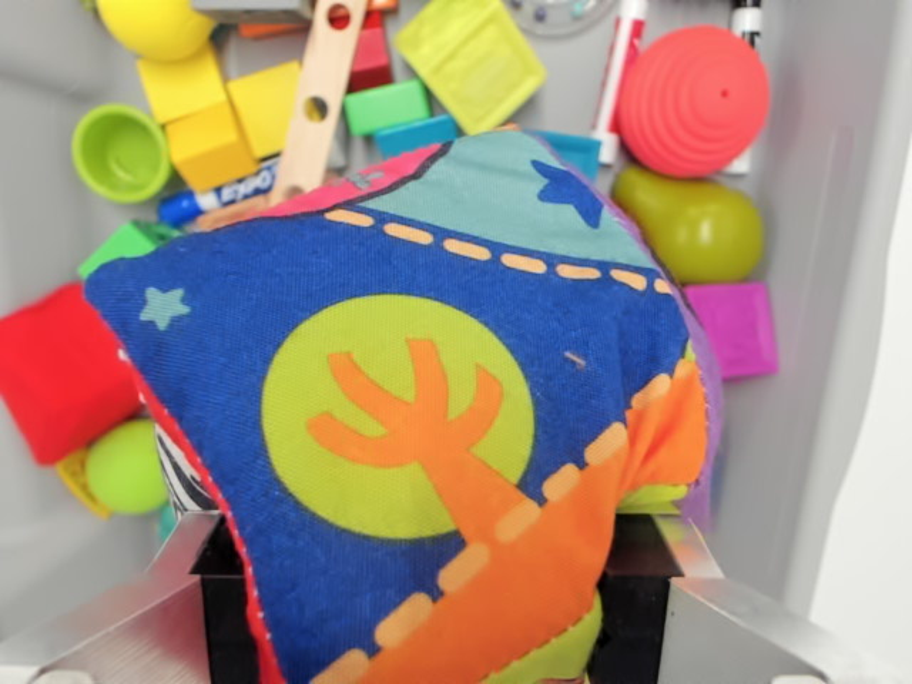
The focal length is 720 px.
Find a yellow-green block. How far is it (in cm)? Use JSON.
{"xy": [463, 46], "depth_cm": 38.1}
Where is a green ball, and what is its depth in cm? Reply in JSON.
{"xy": [124, 478], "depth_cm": 46.2}
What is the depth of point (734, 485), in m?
0.487
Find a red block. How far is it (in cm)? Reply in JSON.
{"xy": [67, 388], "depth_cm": 41.8}
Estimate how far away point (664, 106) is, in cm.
39.2
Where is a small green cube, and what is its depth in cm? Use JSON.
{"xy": [396, 103], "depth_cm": 41.1}
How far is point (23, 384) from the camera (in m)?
0.411
